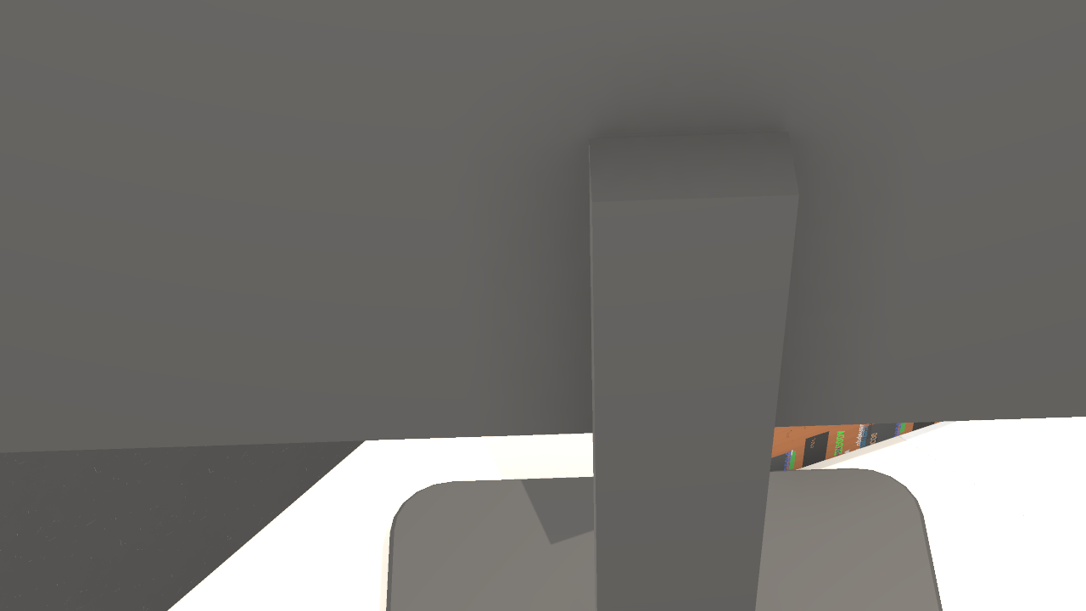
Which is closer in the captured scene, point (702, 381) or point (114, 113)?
point (114, 113)

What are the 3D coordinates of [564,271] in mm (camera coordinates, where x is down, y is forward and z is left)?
(-10, 531, -6)

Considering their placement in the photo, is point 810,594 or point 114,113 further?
point 810,594

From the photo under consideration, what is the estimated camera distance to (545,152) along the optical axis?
1.628 feet

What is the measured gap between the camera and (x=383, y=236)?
51.9cm

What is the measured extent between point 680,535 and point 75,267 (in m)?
0.211

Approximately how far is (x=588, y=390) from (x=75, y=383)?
0.534 feet

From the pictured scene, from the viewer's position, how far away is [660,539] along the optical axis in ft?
1.928

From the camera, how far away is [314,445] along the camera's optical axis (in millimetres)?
1187

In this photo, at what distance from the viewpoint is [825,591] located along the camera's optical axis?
0.707 m

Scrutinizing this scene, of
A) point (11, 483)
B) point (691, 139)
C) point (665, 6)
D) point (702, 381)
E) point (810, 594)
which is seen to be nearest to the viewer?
point (665, 6)

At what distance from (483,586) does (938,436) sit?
0.211m

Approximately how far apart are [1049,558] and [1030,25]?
1.064 ft

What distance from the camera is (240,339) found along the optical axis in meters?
0.551

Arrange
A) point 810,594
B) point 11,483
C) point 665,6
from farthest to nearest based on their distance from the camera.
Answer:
point 11,483
point 810,594
point 665,6

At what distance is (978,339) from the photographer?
558 mm

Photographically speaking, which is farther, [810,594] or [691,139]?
[810,594]

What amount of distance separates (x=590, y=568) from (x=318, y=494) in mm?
125

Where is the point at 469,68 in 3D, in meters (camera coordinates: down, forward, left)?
(-0.063, 0.474, 0.020)

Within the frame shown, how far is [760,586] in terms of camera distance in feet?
2.329

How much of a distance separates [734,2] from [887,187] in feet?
0.270

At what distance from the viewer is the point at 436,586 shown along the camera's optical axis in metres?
0.714

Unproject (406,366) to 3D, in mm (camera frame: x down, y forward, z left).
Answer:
(19, 562, 43)
